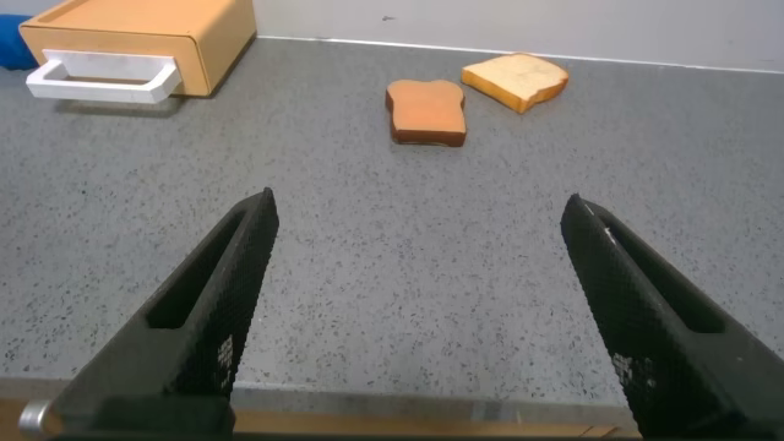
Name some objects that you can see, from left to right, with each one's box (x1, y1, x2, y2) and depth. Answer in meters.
- orange box with handle: [20, 0, 256, 96], 0.458 m
- brown toast slice: [386, 80, 467, 147], 0.455 m
- yellow bread slice: [462, 54, 568, 114], 0.530 m

